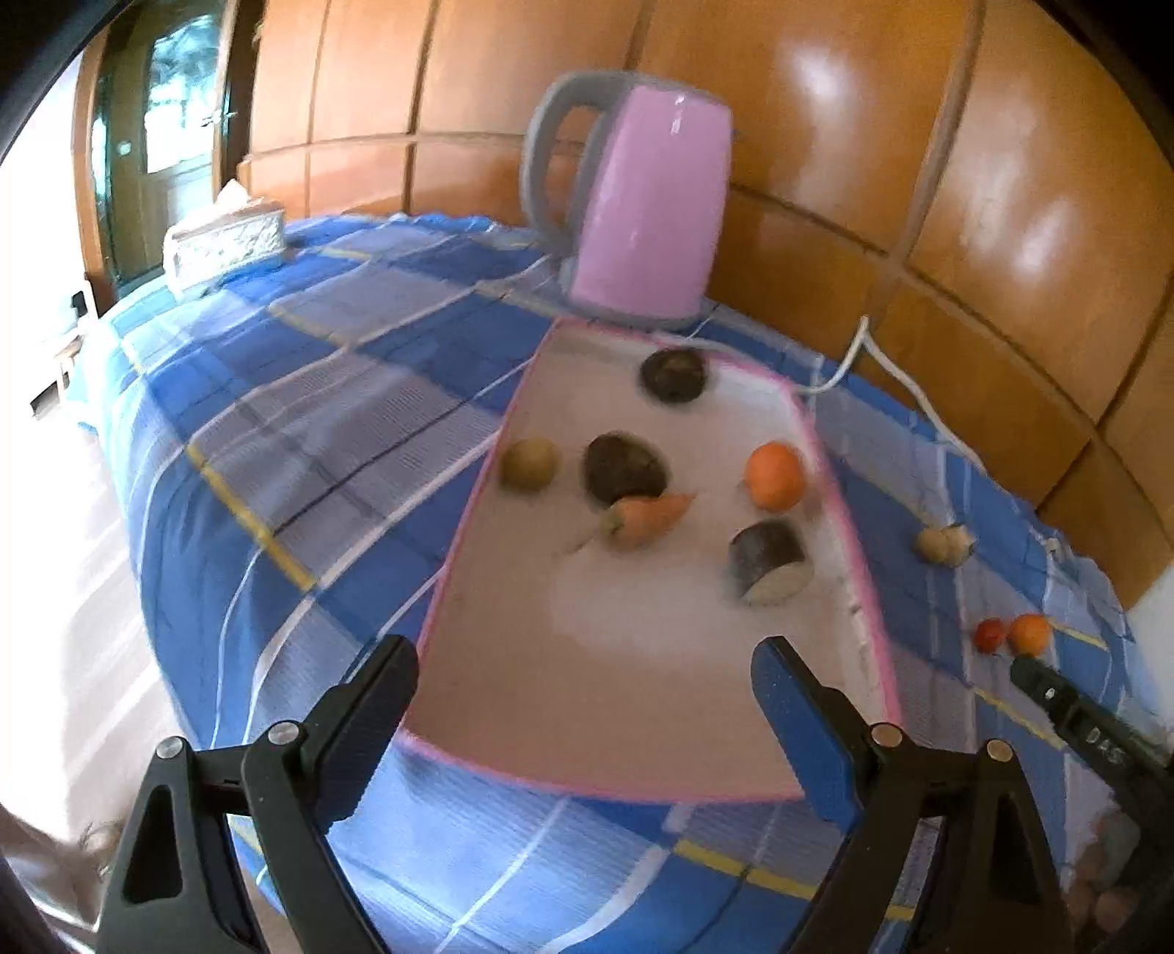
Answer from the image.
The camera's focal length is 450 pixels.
- Edge to edge, how wide is the carrot near (x=633, y=521) in millimetres?
- 21 millimeters
- What's the depth of the carrot near (x=633, y=521) in this frame in millimetres?
- 201 millimeters
- I'd like the distance from the camera to the pink tray near (x=588, y=671). (Unit: millimetres)
- 171 millimeters
